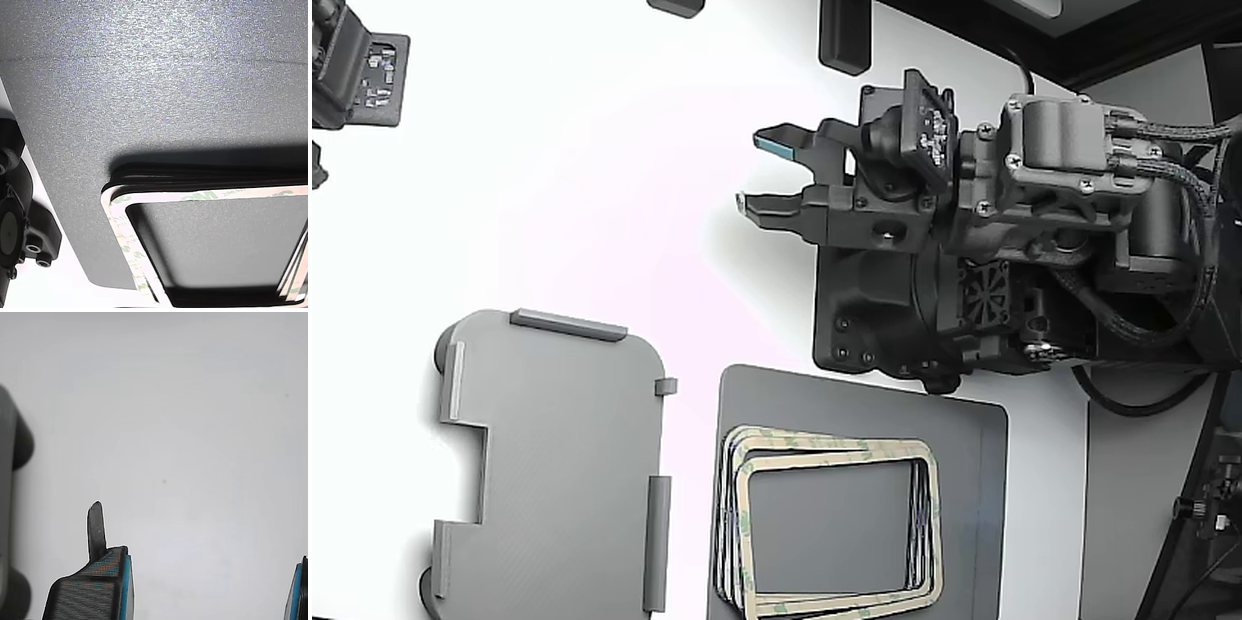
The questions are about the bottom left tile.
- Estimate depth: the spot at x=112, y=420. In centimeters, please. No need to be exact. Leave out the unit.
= 33
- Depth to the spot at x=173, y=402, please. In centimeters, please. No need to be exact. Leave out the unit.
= 34
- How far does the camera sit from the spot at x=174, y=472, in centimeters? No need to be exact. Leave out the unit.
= 31
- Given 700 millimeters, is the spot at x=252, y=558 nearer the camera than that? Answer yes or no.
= Yes
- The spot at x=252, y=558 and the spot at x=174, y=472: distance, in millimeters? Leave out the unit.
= 81
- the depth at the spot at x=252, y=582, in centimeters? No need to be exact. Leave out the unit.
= 27
